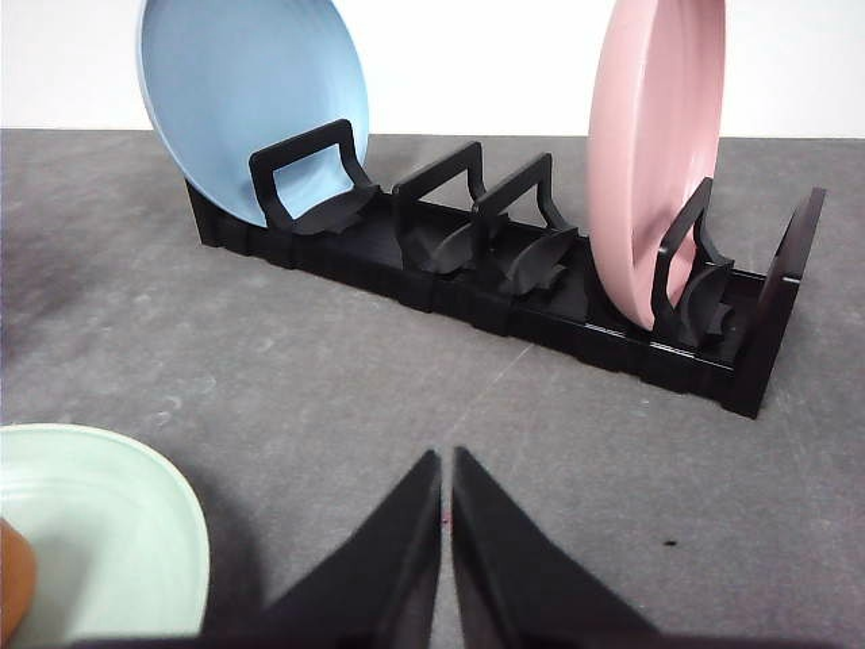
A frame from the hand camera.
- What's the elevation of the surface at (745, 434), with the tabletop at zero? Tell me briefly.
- Its height is 0.0 cm.
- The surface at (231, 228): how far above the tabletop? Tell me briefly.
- Its height is 2.0 cm.
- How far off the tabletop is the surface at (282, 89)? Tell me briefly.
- Its height is 9.9 cm.
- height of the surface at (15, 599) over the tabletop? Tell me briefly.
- Its height is 2.3 cm.
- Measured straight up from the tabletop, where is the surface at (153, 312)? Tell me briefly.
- It's 0.0 cm up.
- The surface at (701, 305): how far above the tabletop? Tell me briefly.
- It's 1.8 cm up.
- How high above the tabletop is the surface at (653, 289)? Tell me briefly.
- Its height is 4.7 cm.
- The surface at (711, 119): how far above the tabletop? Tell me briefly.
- Its height is 9.6 cm.
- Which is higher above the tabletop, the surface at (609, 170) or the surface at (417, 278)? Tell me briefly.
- It's the surface at (609, 170).
